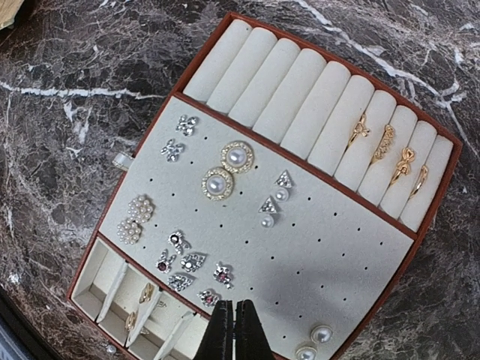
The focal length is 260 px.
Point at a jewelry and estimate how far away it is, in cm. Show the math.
Pixel: (237, 154)
Edges: (220, 157), (253, 157)
Span in the image = 253 - 220 = 33 px
Actual span ≈ 1.6 cm
Depth = focal length * actual span / span in the image = 260 * 1.6 / 33 = 12.6 cm
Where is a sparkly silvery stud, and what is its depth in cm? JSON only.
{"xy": [192, 262], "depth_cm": 12.1}
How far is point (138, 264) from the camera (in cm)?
12.8
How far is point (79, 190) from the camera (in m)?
0.164
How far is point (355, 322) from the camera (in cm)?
10.7
